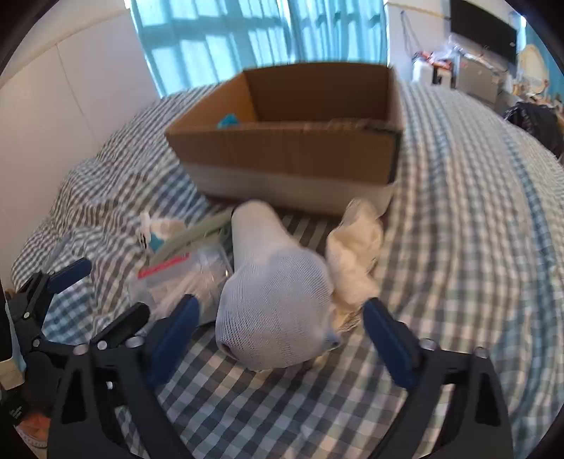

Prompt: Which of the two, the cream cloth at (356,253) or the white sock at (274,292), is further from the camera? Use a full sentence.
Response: Comparing the white sock at (274,292) and the cream cloth at (356,253), the more distant object is the cream cloth.

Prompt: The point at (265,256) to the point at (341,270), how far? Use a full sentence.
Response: The 3D distance between the point at (265,256) and the point at (341,270) comes to 5.0cm.

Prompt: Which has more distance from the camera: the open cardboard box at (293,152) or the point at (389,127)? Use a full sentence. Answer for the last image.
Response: Between the open cardboard box at (293,152) and the point at (389,127), the one that lies farther from the camera is the open cardboard box at (293,152).

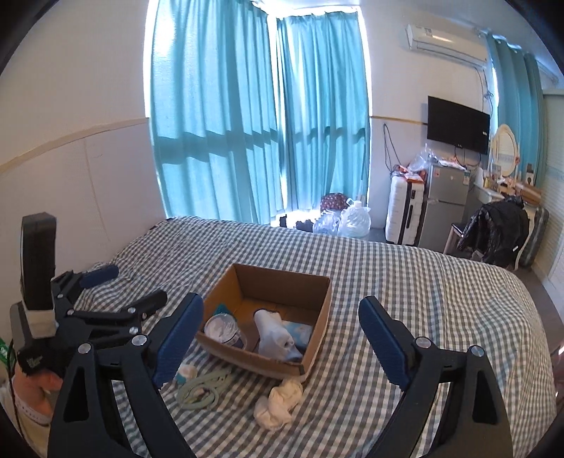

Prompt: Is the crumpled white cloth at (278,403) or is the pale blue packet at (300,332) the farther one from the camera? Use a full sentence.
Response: Depth comparison of the crumpled white cloth at (278,403) and the pale blue packet at (300,332): the farther is the pale blue packet.

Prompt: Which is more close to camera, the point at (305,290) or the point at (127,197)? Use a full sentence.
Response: Comparing the point at (305,290) and the point at (127,197), the smaller distance from the camera belongs to the point at (305,290).

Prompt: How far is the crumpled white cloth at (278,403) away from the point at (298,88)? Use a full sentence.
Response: The vector from the crumpled white cloth at (278,403) to the point at (298,88) has a length of 246.0cm.

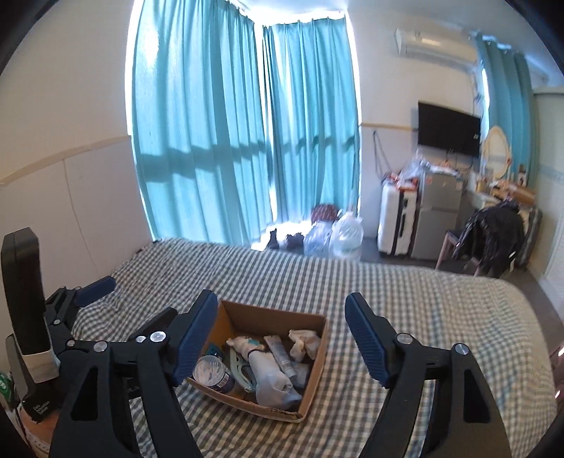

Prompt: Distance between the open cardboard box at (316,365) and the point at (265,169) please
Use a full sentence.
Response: The distance separating the open cardboard box at (316,365) and the point at (265,169) is roughly 206.4cm.

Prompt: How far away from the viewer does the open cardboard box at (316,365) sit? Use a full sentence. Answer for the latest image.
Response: Seen from the camera, the open cardboard box at (316,365) lies at a depth of 29.0cm.

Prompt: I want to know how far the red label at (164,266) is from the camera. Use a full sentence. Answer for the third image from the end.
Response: Relative to the camera, the red label at (164,266) sits at a depth of 15.3cm.

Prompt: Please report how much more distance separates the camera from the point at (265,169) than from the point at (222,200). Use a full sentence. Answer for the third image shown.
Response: The front-to-back separation from the point at (222,200) back to the point at (265,169) is 65.0cm.

